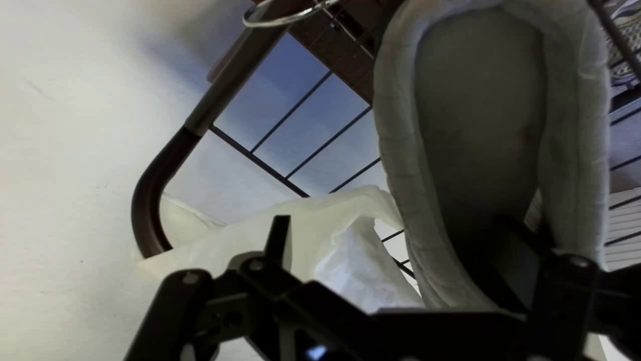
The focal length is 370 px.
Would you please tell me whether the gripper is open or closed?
The gripper is open.
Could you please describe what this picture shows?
A black gripper is in front of a grey, padded item with a raised rim, beside a dark metal rack with thin bars and some white, crumpled material, against a pale surface.
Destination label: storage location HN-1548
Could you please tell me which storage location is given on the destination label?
The storage location given is HN-1548.
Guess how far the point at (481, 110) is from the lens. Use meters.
0.162 meters
